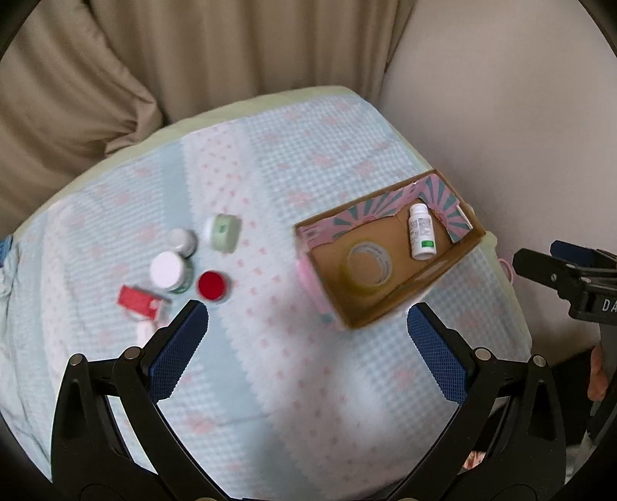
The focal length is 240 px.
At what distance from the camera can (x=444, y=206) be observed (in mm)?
422

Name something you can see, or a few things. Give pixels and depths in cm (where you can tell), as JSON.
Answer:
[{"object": "white bottle", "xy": [422, 231], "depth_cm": 39.1}, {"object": "red-lidded jar", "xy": [212, 285], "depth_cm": 37.5}, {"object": "wall", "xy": [501, 115]}, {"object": "tape roll", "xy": [368, 265], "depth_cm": 40.3}, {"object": "grey-lidded jar", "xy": [182, 239], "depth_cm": 39.5}, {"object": "green tub", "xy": [226, 231], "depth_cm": 38.1}]

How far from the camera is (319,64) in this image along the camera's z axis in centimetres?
71.6

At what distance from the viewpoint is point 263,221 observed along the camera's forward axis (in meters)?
0.450

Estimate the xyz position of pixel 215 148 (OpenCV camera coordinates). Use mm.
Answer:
(-229, -225, 527)

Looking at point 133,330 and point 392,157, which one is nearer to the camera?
point 133,330

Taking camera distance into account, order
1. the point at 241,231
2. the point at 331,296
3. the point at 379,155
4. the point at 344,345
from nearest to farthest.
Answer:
the point at 331,296
the point at 344,345
the point at 241,231
the point at 379,155

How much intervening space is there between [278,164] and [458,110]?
2.159 feet

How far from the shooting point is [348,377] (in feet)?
1.093

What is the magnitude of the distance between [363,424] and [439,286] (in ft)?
0.931

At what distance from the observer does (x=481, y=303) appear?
0.369 m

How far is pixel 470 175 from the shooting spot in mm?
682

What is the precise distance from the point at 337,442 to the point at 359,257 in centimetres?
33.0

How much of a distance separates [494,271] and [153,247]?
74.0 cm

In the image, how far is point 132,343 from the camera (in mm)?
338

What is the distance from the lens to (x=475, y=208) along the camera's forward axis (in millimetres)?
711

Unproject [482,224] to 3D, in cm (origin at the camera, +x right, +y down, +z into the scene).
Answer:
(63.8, -5.4, 69.7)

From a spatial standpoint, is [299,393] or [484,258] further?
[484,258]
